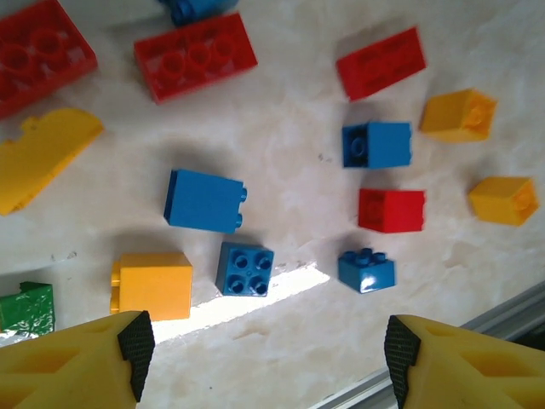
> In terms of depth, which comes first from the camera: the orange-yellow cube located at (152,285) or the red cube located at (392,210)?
Should be the orange-yellow cube.
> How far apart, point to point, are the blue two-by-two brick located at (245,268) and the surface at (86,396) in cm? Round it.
That's roughly 15 cm.
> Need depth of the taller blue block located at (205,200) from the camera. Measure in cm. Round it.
19 cm or so.
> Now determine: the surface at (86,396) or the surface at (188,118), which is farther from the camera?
The surface at (188,118) sits farther back.
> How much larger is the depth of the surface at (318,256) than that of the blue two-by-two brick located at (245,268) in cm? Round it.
5 cm farther.
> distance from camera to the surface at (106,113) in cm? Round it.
Estimated at 19 cm.
